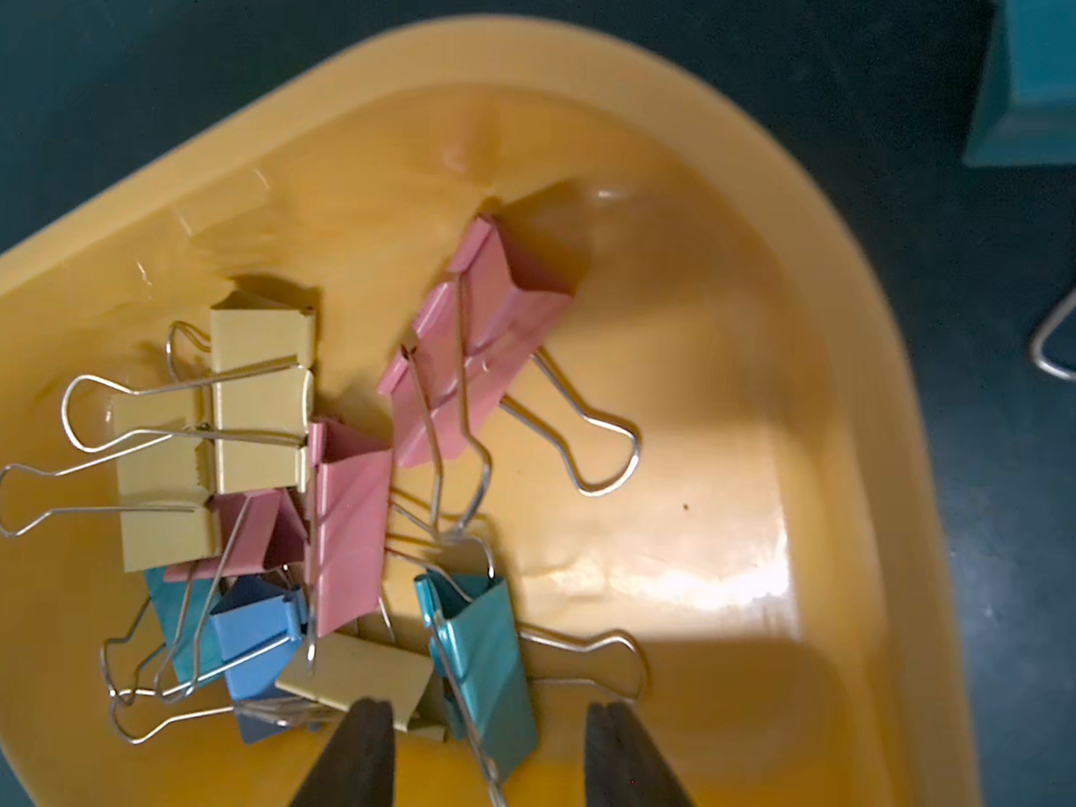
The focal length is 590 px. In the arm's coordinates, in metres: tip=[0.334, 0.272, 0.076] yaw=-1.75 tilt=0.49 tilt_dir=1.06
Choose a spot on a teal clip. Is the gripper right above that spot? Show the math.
Teal clip: pixel (481, 643)
Where the gripper would land: (588, 549)
Gap right in the picture ≈ -0.021 m
Gap up in the picture ≈ -0.022 m
Picture right, in the arm's axes = (cos(yaw), sin(yaw)) = (cos(-1.75), sin(-1.75)) = (-0.178, -0.984)
Picture up, in the arm's axes = (-sin(yaw), cos(yaw)) = (0.984, -0.178)
Move = gap right × picture right + gap up × picture up = -0.021 × (-0.178, -0.984) + (-0.022) × (0.984, -0.178) = (-0.018, 0.025) m
Target = tip + move = (0.334, 0.272) + (-0.018, 0.025) = (0.316, 0.297) m
Distance to move = √((-0.018)² + 0.025²) = 0.031 m
Lined up (within 0.02 m)? 0.031 ≥ 0.02, so no
